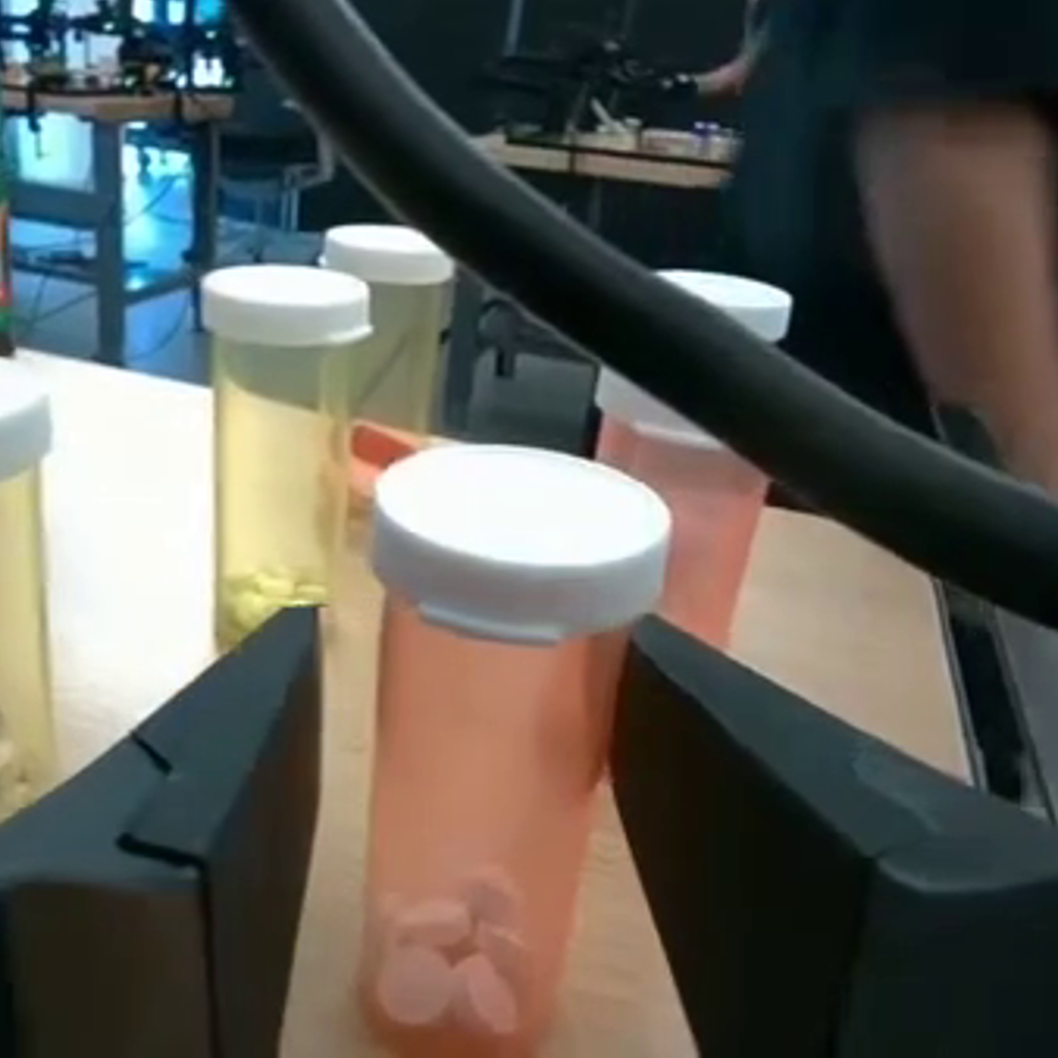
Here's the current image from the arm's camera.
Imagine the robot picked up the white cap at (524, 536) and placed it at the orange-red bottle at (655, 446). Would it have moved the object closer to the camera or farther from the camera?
Farther.
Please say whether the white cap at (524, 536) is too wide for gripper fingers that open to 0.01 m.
Yes.
